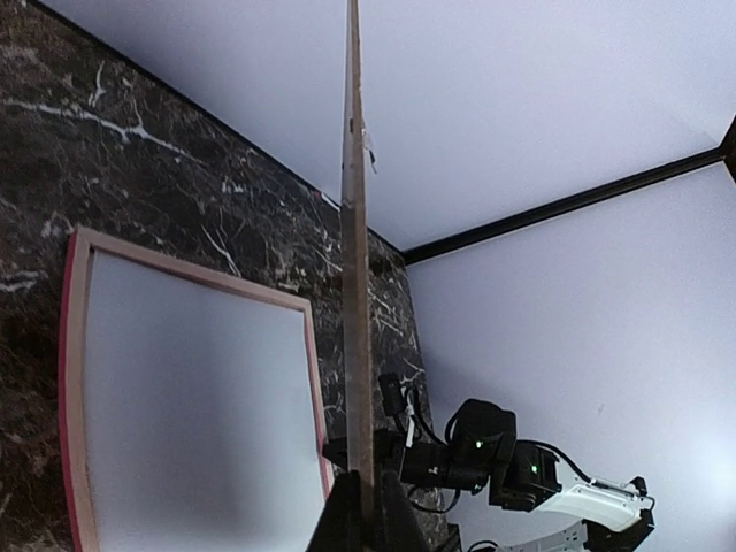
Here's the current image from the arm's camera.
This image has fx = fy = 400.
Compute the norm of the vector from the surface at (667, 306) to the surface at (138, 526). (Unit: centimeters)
103.4 cm
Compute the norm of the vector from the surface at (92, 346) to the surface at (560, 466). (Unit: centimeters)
52.7 cm
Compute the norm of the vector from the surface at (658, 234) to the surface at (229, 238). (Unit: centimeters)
94.9 cm
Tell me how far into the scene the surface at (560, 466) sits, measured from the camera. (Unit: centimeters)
It's about 41.4 cm away.
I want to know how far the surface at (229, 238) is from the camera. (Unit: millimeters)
The depth is 463 mm.
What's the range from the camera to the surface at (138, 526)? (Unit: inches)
I'd say 9.5 in.
